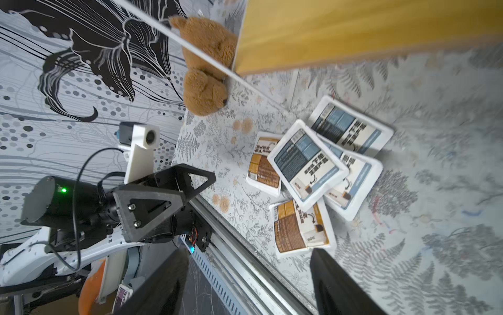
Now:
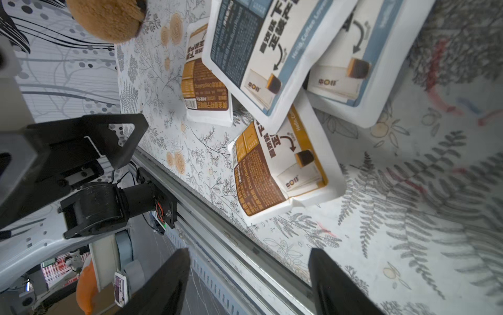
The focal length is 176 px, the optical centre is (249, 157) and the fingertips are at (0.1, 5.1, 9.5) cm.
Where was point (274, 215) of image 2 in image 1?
[294, 255]
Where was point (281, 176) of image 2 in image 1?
[305, 234]
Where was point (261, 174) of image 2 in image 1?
[294, 230]
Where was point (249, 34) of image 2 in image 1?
[299, 162]
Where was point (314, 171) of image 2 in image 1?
[323, 235]
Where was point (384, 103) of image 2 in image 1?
[356, 212]
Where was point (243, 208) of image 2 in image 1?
[278, 246]
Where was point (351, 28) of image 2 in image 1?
[345, 181]
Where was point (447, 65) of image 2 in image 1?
[379, 206]
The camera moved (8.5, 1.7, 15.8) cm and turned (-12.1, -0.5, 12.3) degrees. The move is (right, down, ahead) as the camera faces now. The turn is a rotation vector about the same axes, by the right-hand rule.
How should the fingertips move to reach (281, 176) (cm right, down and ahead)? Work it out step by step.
Match in image 1: (305, 234)
Lens distortion: small
Without the rotation = (305, 234) rotated by (12.1, 0.5, -12.3) degrees = (314, 181)
Parallax in x = 314 - 281 = 33 px
Pixels from centre = 314 - 249 = 65 px
Depth = (focal length · move right - pixels from centre · move ahead) / parallax = (176 · 8.5 - 65 · 15.8) / 33 = (1496 - 1027) / 33 = 469 / 33 = 14.2 cm
Right of the camera = (x - centre x) · depth / focal length = (281 - 249) · 14.2 / 176 = 2.6 cm
Down from the camera = (y - centre y) · depth / focal length = (176 - 157) · 14.2 / 176 = 1.5 cm
Offset = (right, down, depth) - fingertips = (2.6, 1.5, 14.2) - (0.1, 5.1, 9.5) = (2.5, -3.6, 4.7) cm
If I closed now, would that point be between the fingertips? no
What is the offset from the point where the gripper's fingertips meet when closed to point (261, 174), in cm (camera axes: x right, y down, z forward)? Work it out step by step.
Match in image 1: (294, 230)
Lens distortion: small
Without the rotation = (294, 230) rotated by (12.1, 0.5, -12.3) degrees = (303, 179)
Parallax in x = 303 - 261 = 42 px
Pixels from centre = 303 - 249 = 54 px
Depth = (focal length · move right - pixels from centre · move ahead) / parallax = (176 · 8.5 - 54 · 15.8) / 42 = (1496 - 853.2) / 42 = 642.8 / 42 = 15.3 cm
Right of the camera ≈ 1.1 cm
Down from the camera ≈ 1.3 cm
Offset = (right, down, depth) - fingertips = (1.1, 1.3, 15.3) - (0.1, 5.1, 9.5) = (1.0, -3.8, 5.8) cm
If I closed now, would that point be between the fingertips? no
